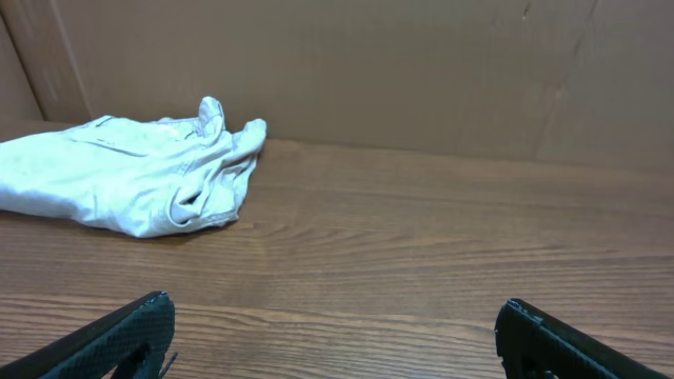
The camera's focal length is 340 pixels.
Prompt: fingertips—the cloth at (145, 179) distance?
A. 762 millimeters B. 363 millimeters C. 172 millimeters D. 1603 millimeters
Response: B

